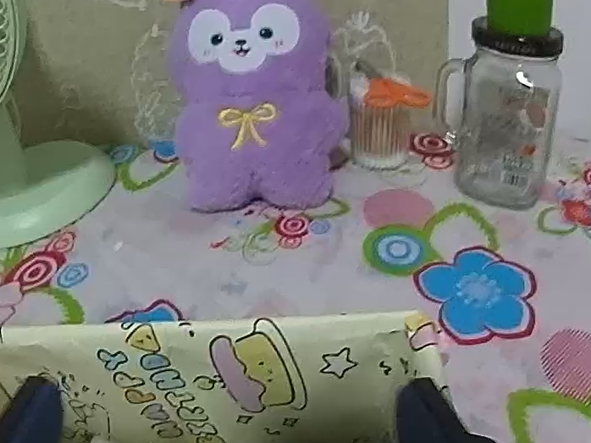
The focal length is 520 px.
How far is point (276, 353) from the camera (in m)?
0.187
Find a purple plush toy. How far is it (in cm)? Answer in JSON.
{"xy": [257, 127], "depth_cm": 38.7}
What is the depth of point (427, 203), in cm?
39.8
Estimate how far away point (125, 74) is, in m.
0.519
